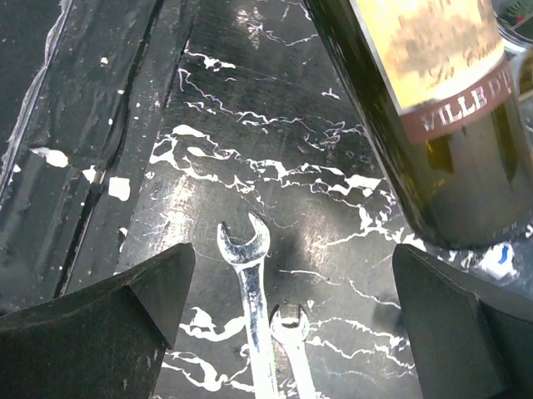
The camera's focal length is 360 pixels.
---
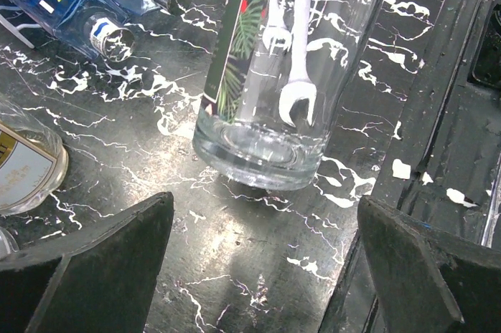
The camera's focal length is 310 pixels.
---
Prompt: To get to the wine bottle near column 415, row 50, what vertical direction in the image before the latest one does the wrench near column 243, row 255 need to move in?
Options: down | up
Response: up

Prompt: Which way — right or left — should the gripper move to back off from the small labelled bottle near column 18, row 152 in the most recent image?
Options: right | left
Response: right

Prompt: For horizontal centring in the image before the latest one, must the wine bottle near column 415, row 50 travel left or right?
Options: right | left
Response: left

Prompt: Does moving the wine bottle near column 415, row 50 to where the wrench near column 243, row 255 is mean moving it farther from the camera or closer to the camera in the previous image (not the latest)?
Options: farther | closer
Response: farther

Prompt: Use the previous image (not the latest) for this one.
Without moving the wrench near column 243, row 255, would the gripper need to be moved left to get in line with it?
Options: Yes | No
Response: Yes

